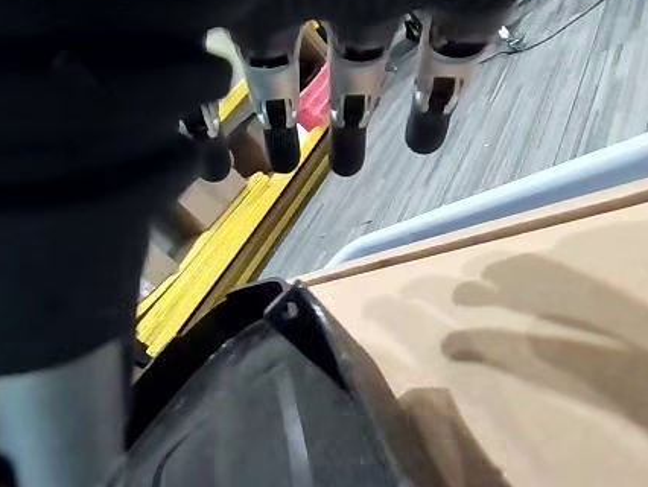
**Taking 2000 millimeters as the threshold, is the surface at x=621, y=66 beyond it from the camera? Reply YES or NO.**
NO

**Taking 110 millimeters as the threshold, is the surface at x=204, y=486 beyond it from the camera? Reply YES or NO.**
YES

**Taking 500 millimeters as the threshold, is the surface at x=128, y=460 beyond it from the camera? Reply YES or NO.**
NO

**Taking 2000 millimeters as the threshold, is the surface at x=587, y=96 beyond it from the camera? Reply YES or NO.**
NO

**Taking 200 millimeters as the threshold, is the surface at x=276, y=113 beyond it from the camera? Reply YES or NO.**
NO

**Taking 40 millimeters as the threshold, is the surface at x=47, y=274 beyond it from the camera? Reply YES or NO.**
YES

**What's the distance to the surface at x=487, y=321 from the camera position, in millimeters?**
173 millimeters

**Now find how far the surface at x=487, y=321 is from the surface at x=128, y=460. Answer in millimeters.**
186 millimeters

